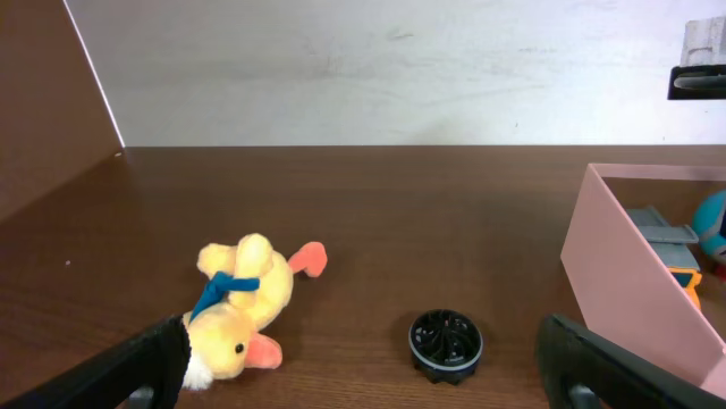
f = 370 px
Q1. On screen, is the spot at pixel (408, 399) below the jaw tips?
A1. yes

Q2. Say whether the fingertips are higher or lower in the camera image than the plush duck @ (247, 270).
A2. lower

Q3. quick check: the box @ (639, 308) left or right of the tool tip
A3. right

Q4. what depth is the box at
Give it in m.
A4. ~0.220 m

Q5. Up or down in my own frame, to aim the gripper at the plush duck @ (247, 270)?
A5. down

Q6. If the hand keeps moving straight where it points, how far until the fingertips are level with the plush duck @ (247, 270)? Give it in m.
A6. ~0.151 m

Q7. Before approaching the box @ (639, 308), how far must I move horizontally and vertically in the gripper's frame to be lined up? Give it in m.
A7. right: 0.166 m / down: 0.081 m

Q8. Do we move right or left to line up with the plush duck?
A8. left

